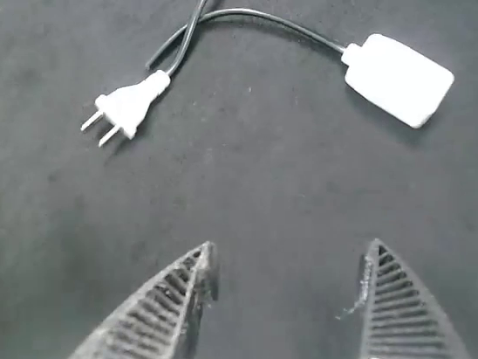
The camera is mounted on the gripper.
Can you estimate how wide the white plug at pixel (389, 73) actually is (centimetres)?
around 3.5 cm

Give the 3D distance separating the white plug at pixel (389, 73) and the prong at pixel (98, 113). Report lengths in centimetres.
around 16.1 cm

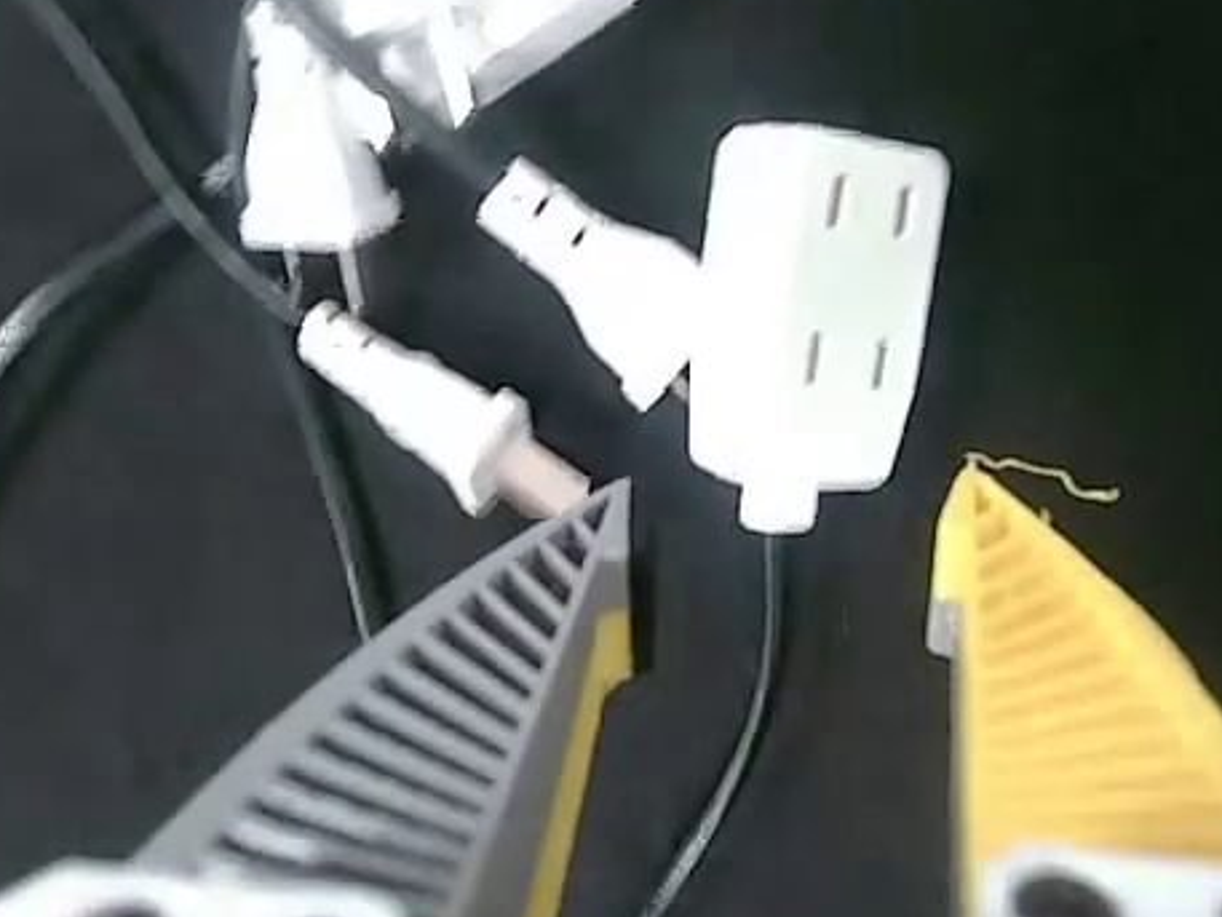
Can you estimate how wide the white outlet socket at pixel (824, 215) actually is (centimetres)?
around 3.2 cm

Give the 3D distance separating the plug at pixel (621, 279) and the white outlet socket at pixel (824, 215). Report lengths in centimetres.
around 3.3 cm

